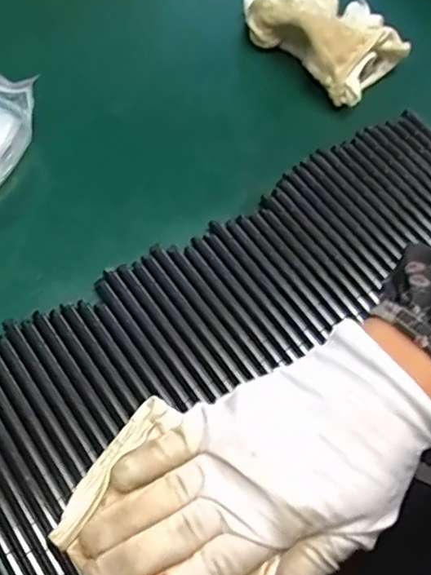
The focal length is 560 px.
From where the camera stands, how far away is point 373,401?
23.6cm

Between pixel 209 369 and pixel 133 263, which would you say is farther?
pixel 133 263

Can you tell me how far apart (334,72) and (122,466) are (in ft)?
0.973

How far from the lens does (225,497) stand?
0.770 ft

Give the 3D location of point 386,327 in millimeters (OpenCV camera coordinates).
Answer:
(74, 18, 253)

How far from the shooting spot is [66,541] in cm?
23.4

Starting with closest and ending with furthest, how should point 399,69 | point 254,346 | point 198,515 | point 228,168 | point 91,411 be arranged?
point 198,515
point 91,411
point 254,346
point 228,168
point 399,69

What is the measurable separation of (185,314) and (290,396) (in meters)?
0.084

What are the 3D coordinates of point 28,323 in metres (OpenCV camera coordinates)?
(-0.103, 0.020, 0.299)

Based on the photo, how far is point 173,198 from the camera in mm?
360

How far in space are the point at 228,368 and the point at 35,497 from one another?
11.7 cm

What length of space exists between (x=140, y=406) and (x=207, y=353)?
0.048 meters

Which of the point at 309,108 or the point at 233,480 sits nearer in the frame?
the point at 233,480

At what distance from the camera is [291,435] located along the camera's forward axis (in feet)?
0.777

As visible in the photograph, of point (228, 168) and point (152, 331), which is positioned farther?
point (228, 168)

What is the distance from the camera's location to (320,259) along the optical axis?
339 millimetres

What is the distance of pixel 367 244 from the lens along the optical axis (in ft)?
1.153

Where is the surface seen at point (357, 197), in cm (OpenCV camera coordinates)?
(8.7, -5.4, 36.6)

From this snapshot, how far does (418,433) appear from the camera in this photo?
236mm

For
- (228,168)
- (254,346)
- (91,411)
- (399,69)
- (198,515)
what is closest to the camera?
(198,515)

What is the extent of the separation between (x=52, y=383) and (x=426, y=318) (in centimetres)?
18.1

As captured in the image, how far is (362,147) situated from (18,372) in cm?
26.2

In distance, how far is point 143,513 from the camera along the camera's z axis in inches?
9.48
